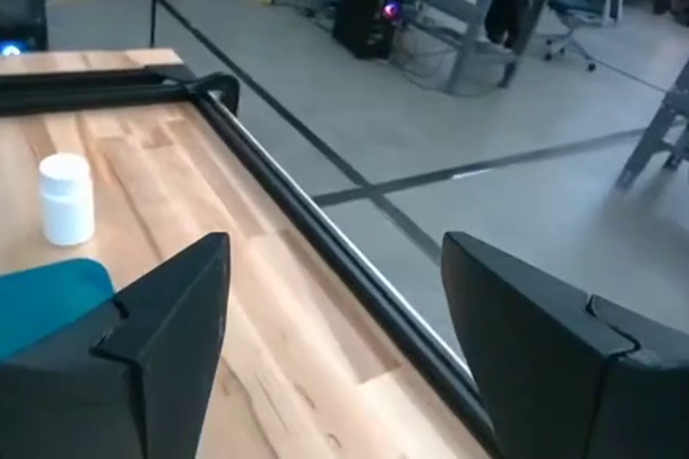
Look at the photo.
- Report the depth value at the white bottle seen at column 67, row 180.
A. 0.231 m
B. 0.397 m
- B
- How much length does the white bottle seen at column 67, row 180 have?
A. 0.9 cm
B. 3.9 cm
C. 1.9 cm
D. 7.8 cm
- D
